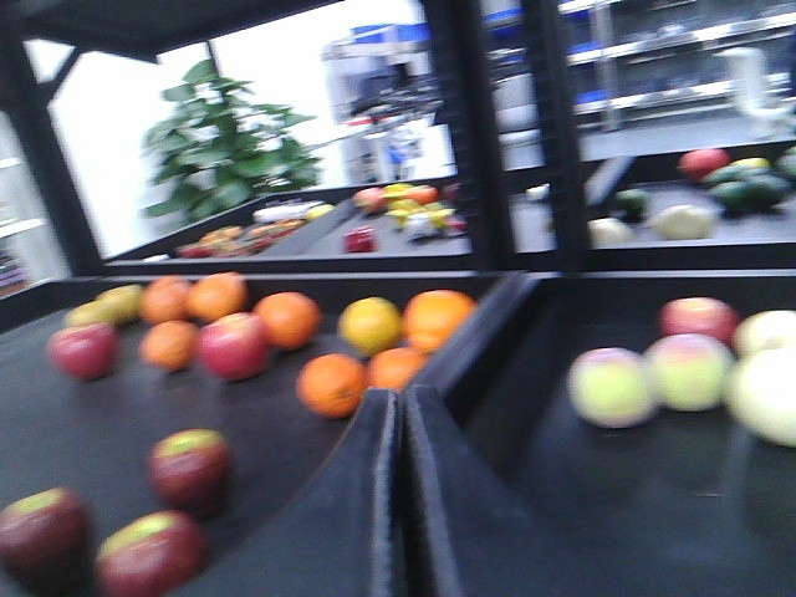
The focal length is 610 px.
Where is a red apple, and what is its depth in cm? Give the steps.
Position in the image: (83, 351)
Opposite edges: (82, 326), (82, 378)
Size in the image = 378 - 326 = 52 px
Actual size ≈ 8.2 cm
Depth = focal length × actual size / size in the image = 610 × 8.2 / 52 = 96.2 cm
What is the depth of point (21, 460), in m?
0.780
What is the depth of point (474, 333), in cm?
72.3
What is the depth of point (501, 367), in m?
0.707
